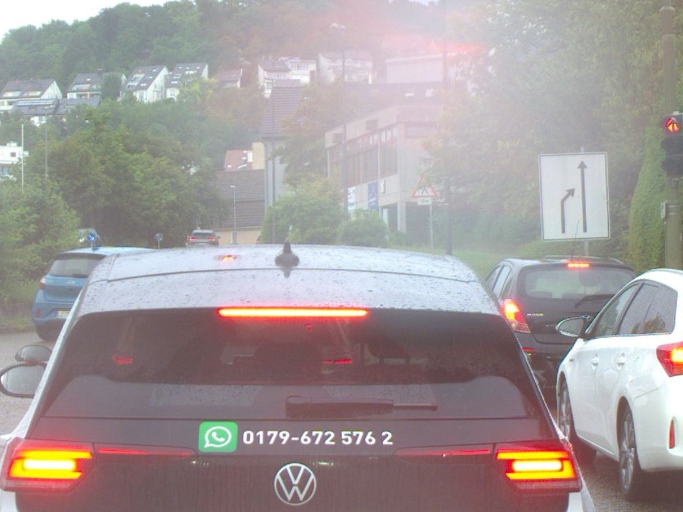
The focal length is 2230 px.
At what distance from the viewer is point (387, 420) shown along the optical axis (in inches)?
226

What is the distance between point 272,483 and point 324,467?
5.6 inches

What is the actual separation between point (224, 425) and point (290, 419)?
0.17m

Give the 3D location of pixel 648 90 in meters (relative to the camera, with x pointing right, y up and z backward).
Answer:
(6.62, 3.54, -48.51)

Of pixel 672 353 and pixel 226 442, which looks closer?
pixel 226 442

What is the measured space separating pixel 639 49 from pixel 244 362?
41421 mm

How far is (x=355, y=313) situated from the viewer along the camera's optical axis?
5.78 meters

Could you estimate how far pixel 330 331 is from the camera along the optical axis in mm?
5954

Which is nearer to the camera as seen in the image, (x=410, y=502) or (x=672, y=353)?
(x=410, y=502)

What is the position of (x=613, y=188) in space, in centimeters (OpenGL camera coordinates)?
(498, 122, -4104)

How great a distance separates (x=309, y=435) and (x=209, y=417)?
26 centimetres

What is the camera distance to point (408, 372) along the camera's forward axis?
5.83m

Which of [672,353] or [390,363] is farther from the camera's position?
[672,353]

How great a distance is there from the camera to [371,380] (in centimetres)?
577

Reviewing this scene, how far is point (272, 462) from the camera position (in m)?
5.77

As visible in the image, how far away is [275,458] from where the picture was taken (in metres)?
5.76

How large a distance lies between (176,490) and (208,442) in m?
0.15

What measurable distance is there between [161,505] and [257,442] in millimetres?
311

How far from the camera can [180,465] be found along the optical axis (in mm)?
5766

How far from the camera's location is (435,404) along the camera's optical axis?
5.78 m

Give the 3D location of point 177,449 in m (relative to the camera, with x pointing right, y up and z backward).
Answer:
(-0.43, -0.50, -5.79)
